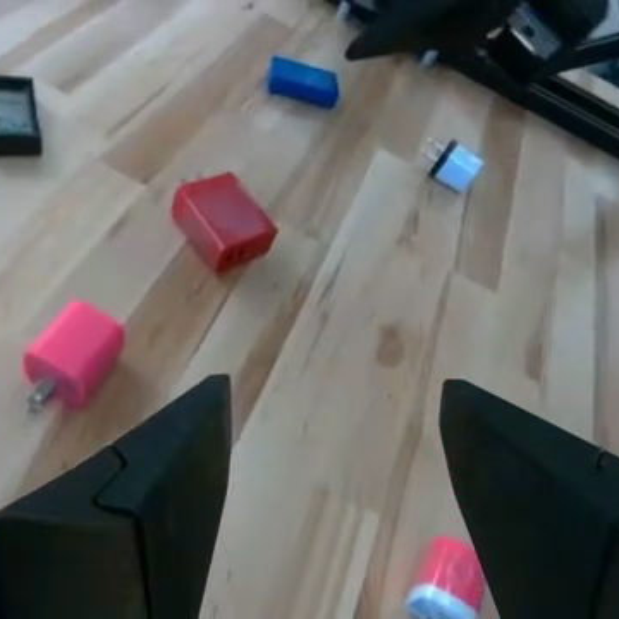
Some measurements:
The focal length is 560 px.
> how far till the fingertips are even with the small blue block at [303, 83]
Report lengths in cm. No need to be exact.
43 cm
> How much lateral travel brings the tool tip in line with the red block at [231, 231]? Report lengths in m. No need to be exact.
0.05 m to the left
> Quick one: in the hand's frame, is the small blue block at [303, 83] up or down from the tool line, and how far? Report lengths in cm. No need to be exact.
8 cm up
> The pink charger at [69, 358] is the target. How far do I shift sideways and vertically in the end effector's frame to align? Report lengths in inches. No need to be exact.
4 in to the left, then 2 in down
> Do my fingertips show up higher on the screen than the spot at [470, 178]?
No
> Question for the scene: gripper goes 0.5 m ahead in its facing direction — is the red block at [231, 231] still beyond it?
No
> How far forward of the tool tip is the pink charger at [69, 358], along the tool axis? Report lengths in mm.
144 mm
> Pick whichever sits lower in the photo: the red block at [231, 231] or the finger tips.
The finger tips
